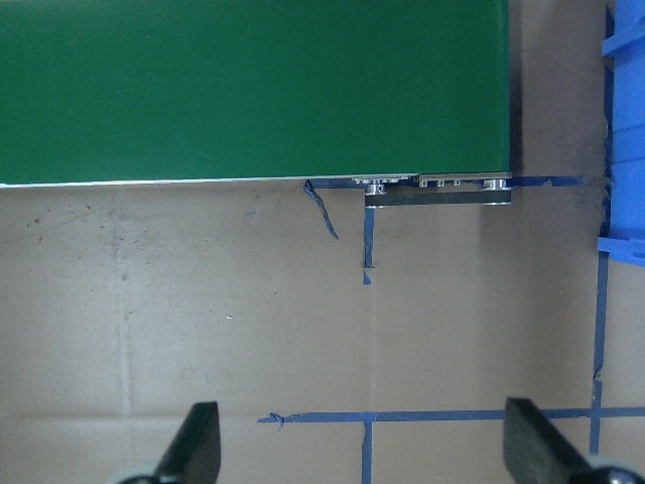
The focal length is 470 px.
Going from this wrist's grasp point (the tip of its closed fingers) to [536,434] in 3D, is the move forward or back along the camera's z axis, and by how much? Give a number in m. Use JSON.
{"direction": "back", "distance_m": 0.038}

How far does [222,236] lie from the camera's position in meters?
0.46

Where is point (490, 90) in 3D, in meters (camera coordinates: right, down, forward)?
(0.139, -0.128, 0.390)

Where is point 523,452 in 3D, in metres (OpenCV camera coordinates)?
(0.056, 0.059, 0.131)

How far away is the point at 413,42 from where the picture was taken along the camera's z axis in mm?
386

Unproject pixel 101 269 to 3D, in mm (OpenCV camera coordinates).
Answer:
(-222, 26, 466)

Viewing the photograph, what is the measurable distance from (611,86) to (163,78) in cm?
41.9

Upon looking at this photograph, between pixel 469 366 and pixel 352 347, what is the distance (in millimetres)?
122

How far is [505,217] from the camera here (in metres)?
0.47

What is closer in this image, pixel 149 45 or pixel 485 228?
pixel 149 45

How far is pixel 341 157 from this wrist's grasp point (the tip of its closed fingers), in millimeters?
264

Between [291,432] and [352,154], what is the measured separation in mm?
291

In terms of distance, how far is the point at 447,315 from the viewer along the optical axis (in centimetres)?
47.5

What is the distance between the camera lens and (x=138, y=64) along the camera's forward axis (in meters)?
0.38

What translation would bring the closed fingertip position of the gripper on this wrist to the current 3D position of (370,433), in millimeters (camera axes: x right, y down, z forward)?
(36, 139, 325)

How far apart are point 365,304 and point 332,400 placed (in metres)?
0.11

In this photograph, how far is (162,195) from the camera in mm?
460

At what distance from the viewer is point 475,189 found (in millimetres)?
397

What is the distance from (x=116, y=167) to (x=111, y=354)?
0.655 ft

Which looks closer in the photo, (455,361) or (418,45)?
(418,45)

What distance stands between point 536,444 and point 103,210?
443 mm

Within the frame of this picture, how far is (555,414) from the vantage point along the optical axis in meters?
0.49

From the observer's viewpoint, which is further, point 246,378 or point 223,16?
point 246,378

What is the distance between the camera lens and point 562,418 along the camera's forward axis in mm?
487

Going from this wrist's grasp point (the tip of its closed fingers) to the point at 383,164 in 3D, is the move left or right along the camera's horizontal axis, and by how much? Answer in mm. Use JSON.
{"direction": "right", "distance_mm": 38}
